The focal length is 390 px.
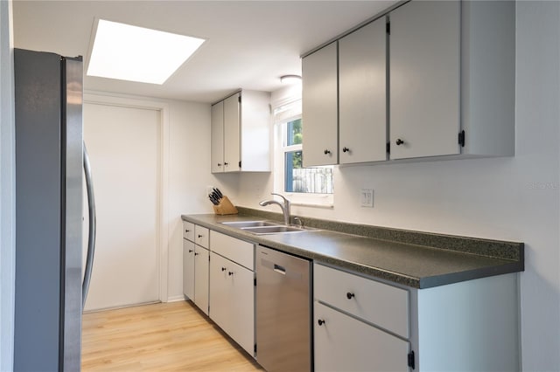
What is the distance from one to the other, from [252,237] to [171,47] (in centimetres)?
151

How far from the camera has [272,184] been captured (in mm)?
3604

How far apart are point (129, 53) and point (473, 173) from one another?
8.57 feet

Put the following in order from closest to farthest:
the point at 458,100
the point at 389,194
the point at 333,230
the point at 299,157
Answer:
1. the point at 458,100
2. the point at 389,194
3. the point at 333,230
4. the point at 299,157

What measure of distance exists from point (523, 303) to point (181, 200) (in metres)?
3.23

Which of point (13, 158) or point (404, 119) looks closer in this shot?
point (13, 158)

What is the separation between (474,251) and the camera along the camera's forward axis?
5.80 ft

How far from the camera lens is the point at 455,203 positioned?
1.88m

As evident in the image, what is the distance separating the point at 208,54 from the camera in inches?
103

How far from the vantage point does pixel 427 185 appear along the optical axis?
79.8 inches

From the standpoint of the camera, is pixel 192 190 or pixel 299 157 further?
pixel 192 190

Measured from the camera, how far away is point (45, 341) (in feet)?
4.27

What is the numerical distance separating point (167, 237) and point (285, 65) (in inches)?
85.7

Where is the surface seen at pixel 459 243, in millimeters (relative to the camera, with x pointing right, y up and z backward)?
(848, -270, -1835)

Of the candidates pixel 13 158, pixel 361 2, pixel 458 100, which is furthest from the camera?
pixel 361 2

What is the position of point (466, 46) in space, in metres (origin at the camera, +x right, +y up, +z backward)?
(0.75, 0.56, -1.55)

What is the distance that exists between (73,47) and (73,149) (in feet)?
4.99

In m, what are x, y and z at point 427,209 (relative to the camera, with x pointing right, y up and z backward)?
(0.77, -0.12, -2.02)

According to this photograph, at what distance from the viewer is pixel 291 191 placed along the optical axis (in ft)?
11.2

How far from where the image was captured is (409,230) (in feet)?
6.91

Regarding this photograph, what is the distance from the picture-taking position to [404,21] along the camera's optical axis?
71.2 inches

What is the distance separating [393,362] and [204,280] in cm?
226

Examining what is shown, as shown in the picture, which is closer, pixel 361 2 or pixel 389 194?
pixel 361 2
